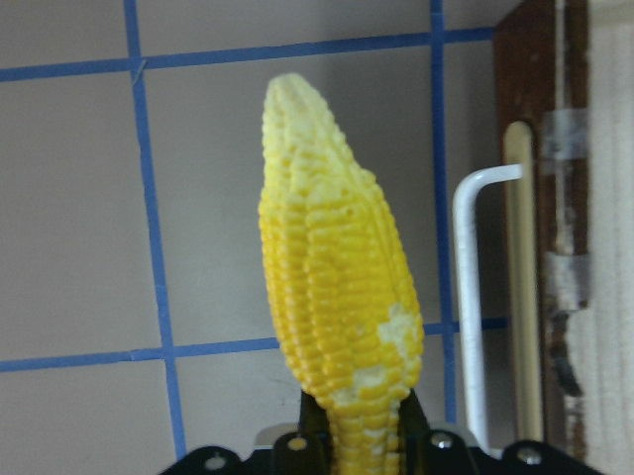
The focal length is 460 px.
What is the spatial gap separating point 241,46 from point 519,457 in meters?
0.368

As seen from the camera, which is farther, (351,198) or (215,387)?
(215,387)

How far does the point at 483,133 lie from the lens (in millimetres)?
391

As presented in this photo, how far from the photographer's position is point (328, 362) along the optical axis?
0.404 feet

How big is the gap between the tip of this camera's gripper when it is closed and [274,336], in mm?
266

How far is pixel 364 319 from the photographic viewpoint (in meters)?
0.123

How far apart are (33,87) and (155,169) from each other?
123 mm

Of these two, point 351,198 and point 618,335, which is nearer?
point 351,198

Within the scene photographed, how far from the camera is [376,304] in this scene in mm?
124

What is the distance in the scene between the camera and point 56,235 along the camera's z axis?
409 millimetres

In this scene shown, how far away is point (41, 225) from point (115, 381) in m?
0.157

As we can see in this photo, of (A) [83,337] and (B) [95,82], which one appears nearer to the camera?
(B) [95,82]

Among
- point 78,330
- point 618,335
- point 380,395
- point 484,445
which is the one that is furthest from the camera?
point 78,330

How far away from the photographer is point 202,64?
38.7 cm

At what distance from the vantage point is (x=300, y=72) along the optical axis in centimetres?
38.7

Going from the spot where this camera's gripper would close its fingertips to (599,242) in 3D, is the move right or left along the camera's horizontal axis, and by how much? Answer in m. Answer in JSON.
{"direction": "right", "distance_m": 0.150}

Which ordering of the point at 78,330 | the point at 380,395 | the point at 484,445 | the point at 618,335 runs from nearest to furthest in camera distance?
the point at 380,395
the point at 618,335
the point at 484,445
the point at 78,330

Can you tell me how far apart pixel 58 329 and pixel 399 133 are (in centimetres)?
35.4

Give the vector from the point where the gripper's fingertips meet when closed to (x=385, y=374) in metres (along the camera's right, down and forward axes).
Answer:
(0.005, -0.021, -0.036)

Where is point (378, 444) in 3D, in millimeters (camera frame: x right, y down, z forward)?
(16, 56, 125)

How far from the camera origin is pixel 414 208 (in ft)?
1.316

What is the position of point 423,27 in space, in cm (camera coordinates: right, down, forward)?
(8.6, -17.7, 38.1)

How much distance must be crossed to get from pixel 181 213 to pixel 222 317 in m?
0.100

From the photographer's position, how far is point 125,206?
1.328 ft

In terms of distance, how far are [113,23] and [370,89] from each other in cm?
22.2

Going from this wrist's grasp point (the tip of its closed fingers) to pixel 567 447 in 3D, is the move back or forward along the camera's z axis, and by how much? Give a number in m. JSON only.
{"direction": "forward", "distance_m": 0.144}

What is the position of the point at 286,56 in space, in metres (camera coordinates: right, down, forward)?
(-0.028, -0.153, 0.386)
